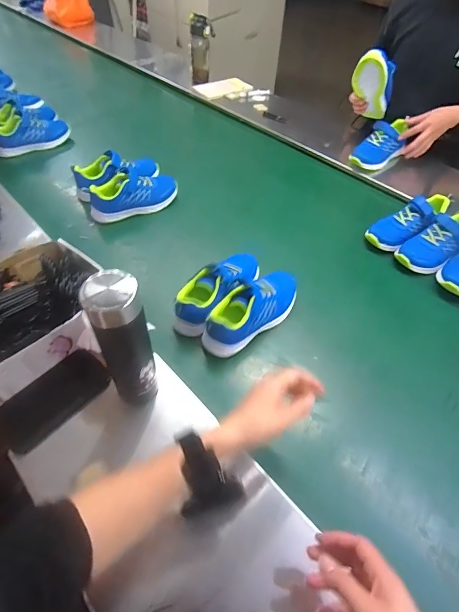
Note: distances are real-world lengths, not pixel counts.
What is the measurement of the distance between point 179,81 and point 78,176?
1681mm

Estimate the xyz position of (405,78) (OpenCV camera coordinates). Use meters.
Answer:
(0.501, -0.645, 0.980)

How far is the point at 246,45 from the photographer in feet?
6.826

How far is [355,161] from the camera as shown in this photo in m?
0.951

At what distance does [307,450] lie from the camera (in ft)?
1.735

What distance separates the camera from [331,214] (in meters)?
0.863

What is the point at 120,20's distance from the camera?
2083mm

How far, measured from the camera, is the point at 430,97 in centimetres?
94.4

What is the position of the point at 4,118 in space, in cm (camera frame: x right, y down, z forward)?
(-65.8, -54.7, 100.8)

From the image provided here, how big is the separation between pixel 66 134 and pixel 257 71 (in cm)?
170.2

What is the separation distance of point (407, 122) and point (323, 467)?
0.942 m

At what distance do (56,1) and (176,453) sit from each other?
204.7 centimetres

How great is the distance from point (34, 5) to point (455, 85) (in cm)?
209.3

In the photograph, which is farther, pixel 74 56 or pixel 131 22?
pixel 131 22

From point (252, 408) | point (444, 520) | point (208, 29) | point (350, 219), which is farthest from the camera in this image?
point (208, 29)

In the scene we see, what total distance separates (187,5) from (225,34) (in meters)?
0.282

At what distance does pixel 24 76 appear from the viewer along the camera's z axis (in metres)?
1.362

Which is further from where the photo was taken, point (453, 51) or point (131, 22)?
point (131, 22)

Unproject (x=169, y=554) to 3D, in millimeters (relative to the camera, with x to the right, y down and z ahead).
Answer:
(-82, 340, 472)

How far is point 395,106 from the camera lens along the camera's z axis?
99.6 centimetres

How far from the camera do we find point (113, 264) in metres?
0.762

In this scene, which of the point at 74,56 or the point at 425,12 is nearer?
the point at 425,12

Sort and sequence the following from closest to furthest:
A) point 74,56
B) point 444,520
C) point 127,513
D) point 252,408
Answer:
point 127,513, point 252,408, point 444,520, point 74,56
